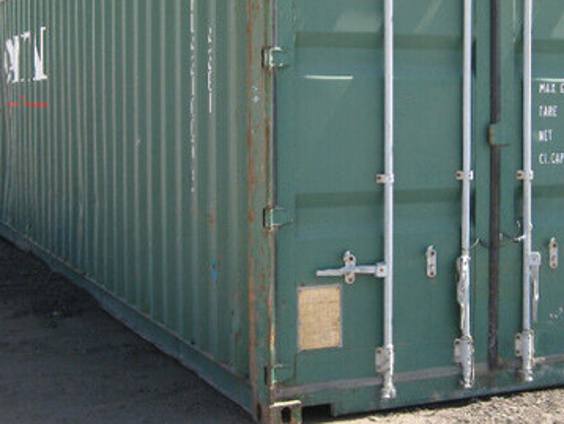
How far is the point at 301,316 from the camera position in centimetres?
522

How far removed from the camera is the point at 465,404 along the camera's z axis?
572 centimetres

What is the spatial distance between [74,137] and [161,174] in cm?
229

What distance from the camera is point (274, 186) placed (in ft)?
16.7

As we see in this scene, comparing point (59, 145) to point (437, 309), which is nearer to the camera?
point (437, 309)

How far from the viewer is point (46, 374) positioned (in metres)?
6.39

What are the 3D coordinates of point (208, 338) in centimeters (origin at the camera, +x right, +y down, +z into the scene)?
(-43, 74, 597)

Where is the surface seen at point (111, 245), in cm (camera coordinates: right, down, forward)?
(-133, 26, 787)

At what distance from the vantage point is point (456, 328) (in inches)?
220

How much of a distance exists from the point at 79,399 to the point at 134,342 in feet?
4.26

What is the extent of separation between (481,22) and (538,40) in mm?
408

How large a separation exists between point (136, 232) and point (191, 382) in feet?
4.85

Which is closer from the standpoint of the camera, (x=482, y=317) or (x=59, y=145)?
(x=482, y=317)

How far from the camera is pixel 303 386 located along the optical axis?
17.3 ft

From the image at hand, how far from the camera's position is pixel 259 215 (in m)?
5.12

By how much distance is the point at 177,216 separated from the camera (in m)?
6.39

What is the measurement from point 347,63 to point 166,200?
1870 millimetres

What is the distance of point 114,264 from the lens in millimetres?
7786

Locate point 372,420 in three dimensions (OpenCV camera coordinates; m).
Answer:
(0.49, 1.11, 5.46)

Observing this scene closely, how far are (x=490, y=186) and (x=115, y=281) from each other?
3.33 m

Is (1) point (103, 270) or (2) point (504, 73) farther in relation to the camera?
(1) point (103, 270)
